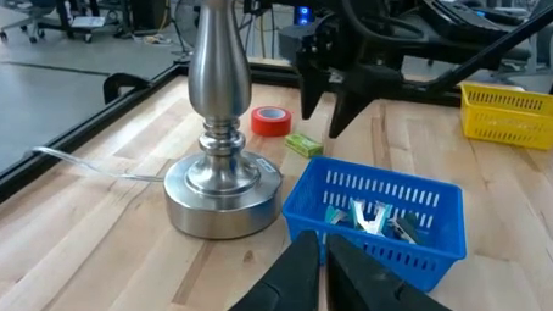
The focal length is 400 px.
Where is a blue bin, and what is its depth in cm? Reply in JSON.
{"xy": [338, 182], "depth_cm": 42.8}
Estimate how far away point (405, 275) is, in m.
0.339
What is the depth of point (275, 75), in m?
0.813
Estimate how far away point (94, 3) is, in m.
3.713
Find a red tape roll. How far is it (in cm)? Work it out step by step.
Location: (271, 117)
Opposite edges: (251, 121), (290, 121)
Apparent size = 290 − 251 = 39 px
True size ≈ 5.9 cm
Distance from the camera = focal length × true size ÷ apparent size = 400 × 5.9 ÷ 39 = 60.5 cm
